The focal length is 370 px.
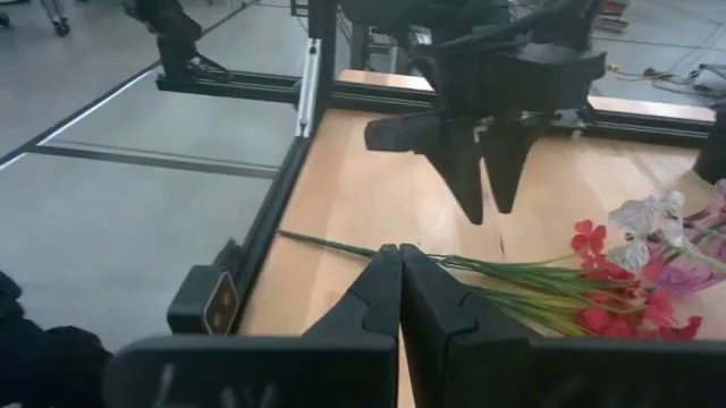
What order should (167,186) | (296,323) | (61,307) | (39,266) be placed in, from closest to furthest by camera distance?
(296,323) < (61,307) < (39,266) < (167,186)

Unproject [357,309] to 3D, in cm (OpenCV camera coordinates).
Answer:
(-0.1, 1.9, 6.7)

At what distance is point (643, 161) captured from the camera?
546mm

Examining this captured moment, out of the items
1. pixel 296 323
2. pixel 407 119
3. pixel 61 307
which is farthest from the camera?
pixel 61 307

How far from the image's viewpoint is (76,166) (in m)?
1.77

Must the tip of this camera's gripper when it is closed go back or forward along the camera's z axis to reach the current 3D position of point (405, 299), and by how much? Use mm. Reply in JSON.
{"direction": "back", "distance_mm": 22}

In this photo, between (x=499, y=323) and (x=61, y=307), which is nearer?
(x=499, y=323)

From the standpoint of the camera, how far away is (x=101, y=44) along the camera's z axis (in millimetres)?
2982

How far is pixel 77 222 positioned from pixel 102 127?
817mm

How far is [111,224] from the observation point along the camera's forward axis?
4.846 feet

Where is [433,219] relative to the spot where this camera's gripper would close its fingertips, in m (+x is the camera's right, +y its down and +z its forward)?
(0.069, 0.000, 0.302)

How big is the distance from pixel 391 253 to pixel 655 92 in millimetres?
3796

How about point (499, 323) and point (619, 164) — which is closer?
point (499, 323)

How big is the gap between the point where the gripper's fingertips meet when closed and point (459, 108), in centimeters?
18.2

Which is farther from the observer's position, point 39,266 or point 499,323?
point 39,266

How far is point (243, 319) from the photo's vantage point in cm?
29.8

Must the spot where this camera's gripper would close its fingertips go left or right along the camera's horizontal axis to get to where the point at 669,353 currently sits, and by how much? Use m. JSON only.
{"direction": "right", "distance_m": 0.018}

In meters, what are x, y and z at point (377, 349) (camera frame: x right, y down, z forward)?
(0.001, 0.014, 0.034)

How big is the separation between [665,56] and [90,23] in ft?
17.66

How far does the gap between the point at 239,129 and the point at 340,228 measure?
6.292ft

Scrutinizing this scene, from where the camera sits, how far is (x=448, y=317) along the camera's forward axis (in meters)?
0.07

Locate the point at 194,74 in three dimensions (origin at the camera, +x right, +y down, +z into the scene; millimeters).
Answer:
(-278, -213, 608)

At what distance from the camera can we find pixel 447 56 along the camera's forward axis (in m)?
0.25

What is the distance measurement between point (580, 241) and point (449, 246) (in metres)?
0.14

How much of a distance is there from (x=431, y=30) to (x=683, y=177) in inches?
19.57

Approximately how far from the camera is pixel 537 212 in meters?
0.43

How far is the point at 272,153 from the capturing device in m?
1.96
